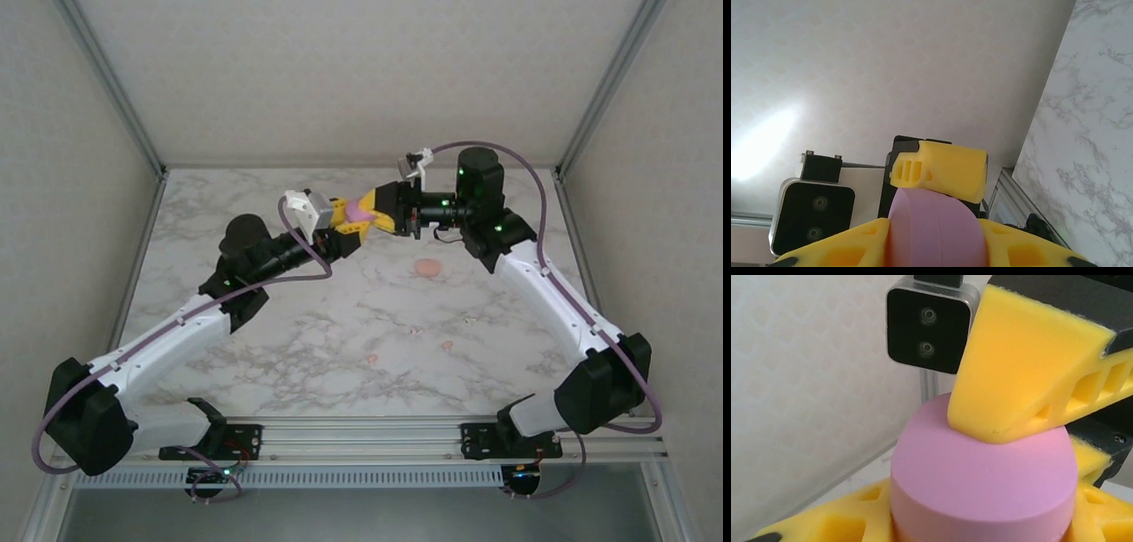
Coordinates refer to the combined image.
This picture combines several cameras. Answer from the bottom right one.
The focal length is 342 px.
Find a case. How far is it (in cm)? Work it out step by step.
Pixel: (981, 492)
Edge pixels: (891, 477), (1067, 528)
Size in pixels = √((1067 - 891)² + (528 - 477)²) = 183 px
True size ≈ 3.6 cm
Depth = focal length · true size / size in pixels = 342 · 3.6 / 183 = 6.7 cm
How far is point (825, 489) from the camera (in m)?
0.670
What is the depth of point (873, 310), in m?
0.692
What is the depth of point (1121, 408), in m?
0.135
